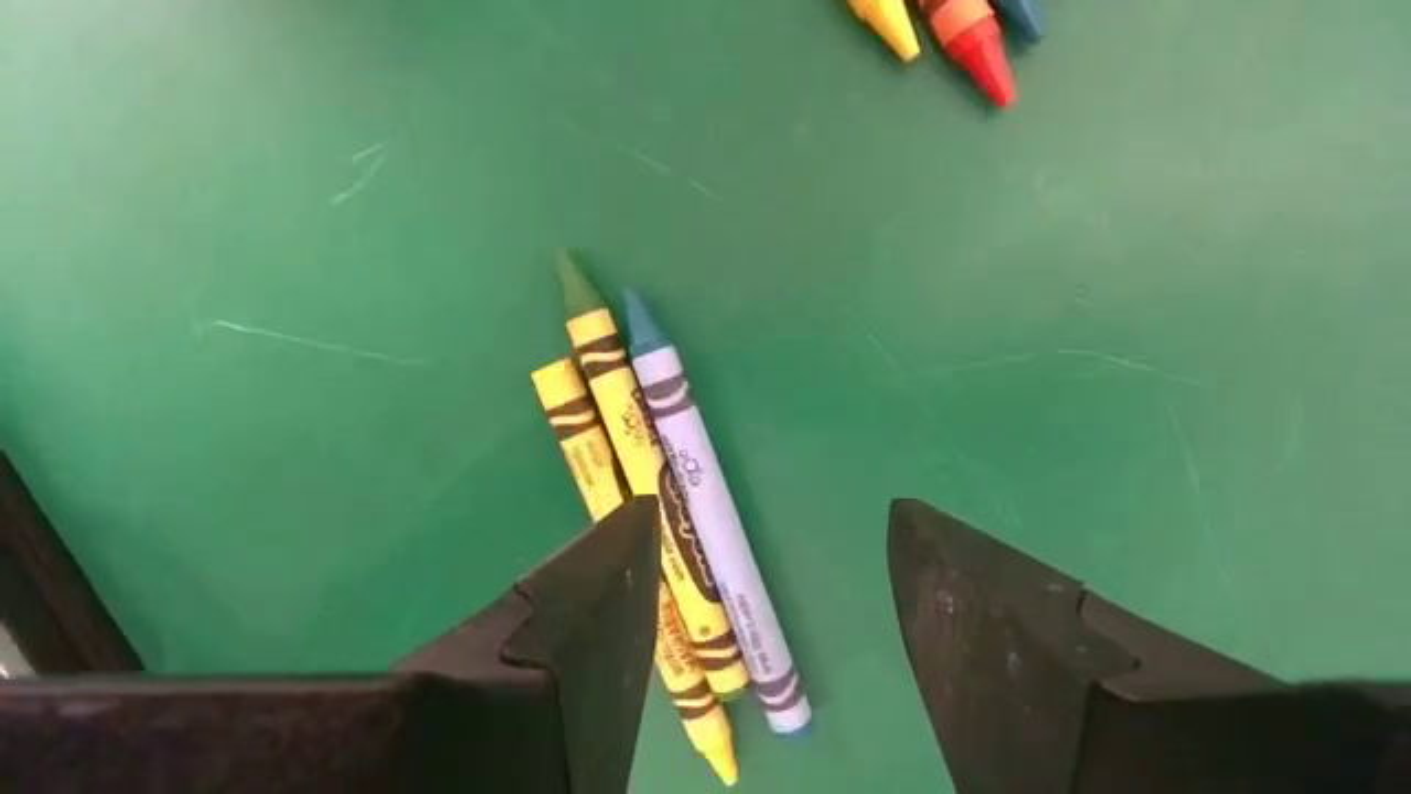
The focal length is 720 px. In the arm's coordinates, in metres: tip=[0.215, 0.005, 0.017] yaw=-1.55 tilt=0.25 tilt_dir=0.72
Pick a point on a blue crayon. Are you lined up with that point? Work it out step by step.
Blue crayon: at (673, 411)
Going straight down, the gripper lands at: (788, 481)
Error right in the image ~ -0.021 m
Error up in the image ~ 0.014 m
Image right, in the arm's axes = (cos(yaw), sin(yaw)) = (cos(-1.55), sin(-1.55)) = (0.021, -1.000)
Image up, in the arm's axes = (-sin(yaw), cos(yaw)) = (1.000, 0.021)
Move = error right * image right + error up * image up = -0.021 * (0.021, -1.000) + 0.014 * (1.000, 0.021) = (0.014, 0.021) m
New position = tip + move = (0.215, 0.005) + (0.014, 0.021) = (0.229, 0.026) m
Length of the move = sqrt(0.014**2 + 0.021**2) = 0.025 m
Lined up (within 0.02 m)? 0.025 >= 0.02, so no
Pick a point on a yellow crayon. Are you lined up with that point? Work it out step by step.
Yellow crayon: at (596, 338)
Going straight down, the gripper lands at: (788, 481)
Error right in the image ~ -0.034 m
Error up in the image ~ 0.028 m
Image right, in the arm's axes = (cos(yaw), sin(yaw)) = (cos(-1.55), sin(-1.55)) = (0.021, -1.000)
Image up, in the arm's axes = (-sin(yaw), cos(yaw)) = (1.000, 0.021)
Move = error right * image right + error up * image up = -0.034 * (0.021, -1.000) + 0.028 * (1.000, 0.021) = (0.027, 0.035) m
New position = tip + move = (0.215, 0.005) + (0.027, 0.035) = (0.242, 0.040) m
Length of the move = sqrt(0.027**2 + 0.035**2) = 0.044 m
Lined up (within 0.02 m)? 0.044 >= 0.02, so no
